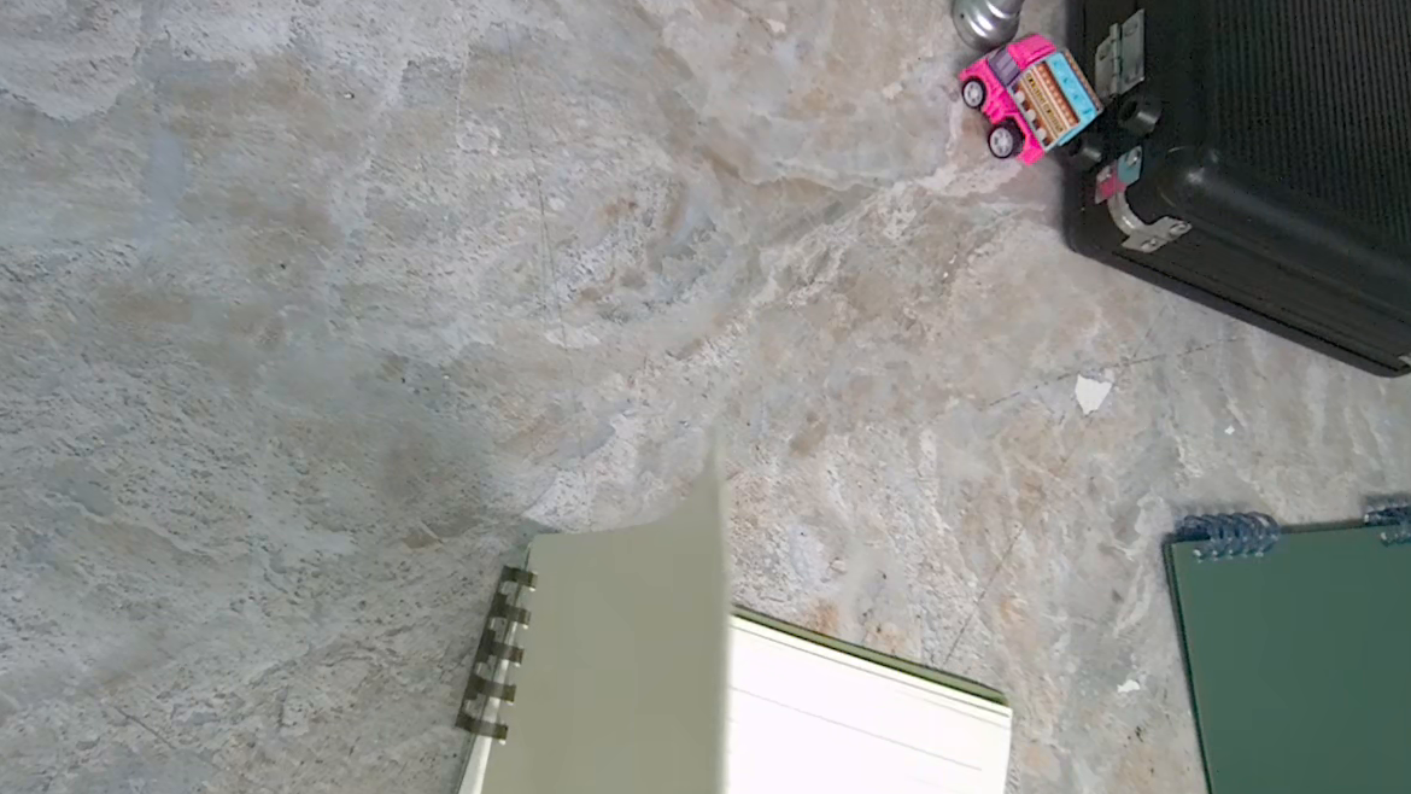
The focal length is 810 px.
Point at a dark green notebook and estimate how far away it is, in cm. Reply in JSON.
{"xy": [1318, 620], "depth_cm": 35.8}
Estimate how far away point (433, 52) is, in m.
0.270
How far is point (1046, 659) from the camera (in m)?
0.308
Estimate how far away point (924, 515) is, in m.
0.301
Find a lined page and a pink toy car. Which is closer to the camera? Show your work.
Lined page: pixel (868, 760), depth ≈ 27.3 cm
Pink toy car: pixel (1029, 87), depth ≈ 32.2 cm
Depths: 27.3 < 32.2
Closer: lined page
